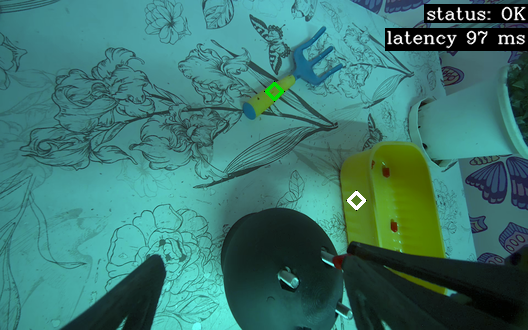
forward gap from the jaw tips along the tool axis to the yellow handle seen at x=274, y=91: 22 cm
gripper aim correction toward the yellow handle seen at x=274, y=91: right: 3 cm and up: 5 cm
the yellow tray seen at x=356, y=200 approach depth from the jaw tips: 17 cm
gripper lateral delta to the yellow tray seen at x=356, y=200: right: 16 cm
